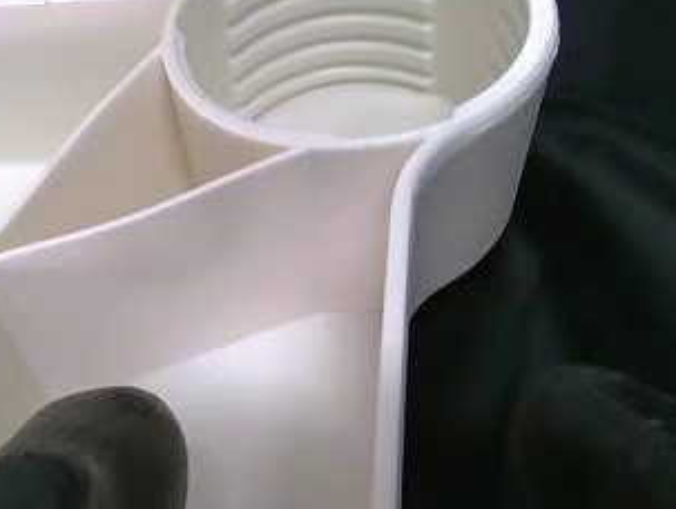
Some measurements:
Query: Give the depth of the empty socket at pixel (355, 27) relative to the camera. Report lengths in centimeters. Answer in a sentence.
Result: The camera sees the empty socket at pixel (355, 27) at a depth of 17 cm.
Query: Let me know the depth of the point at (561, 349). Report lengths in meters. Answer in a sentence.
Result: Seen from the camera, the point at (561, 349) lies at a depth of 0.14 m.
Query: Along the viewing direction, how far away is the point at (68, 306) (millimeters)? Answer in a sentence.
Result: Measured from the camera, the point at (68, 306) is 139 mm away.
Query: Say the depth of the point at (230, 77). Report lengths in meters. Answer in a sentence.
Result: The point at (230, 77) appears at a camera distance of 0.16 m.
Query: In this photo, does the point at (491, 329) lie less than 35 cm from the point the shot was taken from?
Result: yes
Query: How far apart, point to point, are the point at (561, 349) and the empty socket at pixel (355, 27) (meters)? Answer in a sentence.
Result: The direct distance between the point at (561, 349) and the empty socket at pixel (355, 27) works out to 0.07 m.
